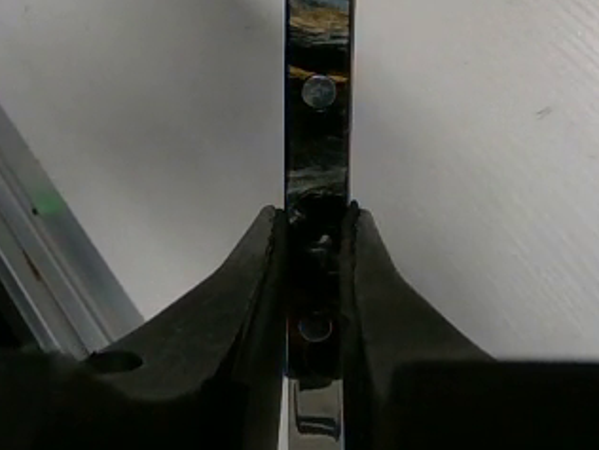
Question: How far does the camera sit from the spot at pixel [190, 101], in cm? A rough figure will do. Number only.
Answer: 36

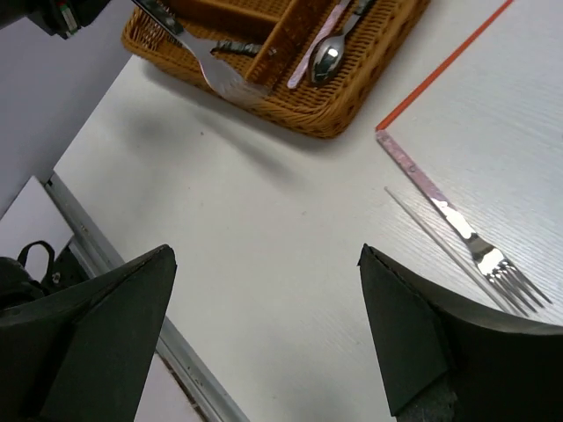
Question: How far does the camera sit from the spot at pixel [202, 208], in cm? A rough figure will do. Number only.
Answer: 45

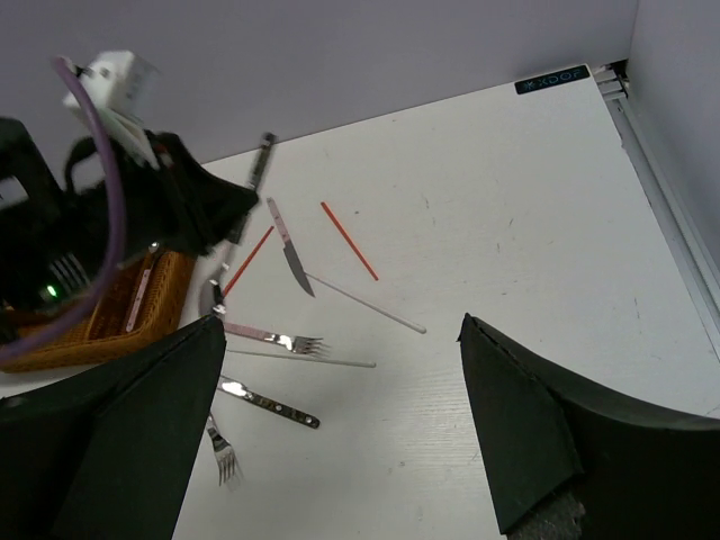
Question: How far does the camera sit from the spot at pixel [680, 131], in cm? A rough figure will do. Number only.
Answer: 55

